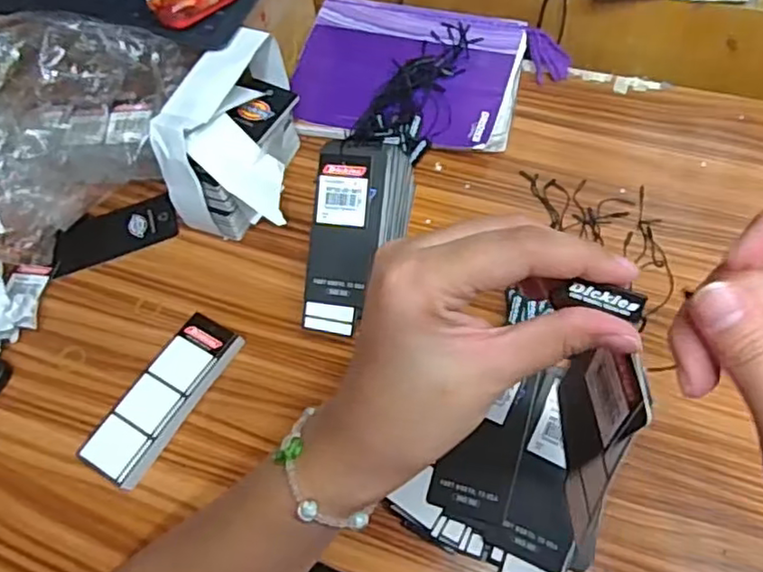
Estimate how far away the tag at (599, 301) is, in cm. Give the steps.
Edges: (549, 289), (644, 310)
True size ≈ 3.2 cm
Apparent size = √((644 - 549)² + (310 - 289)²) = 97 px
Focal length ≈ 630 px
Depth = focal length · true size / apparent size = 630 · 3.2 / 97 = 20.8 cm
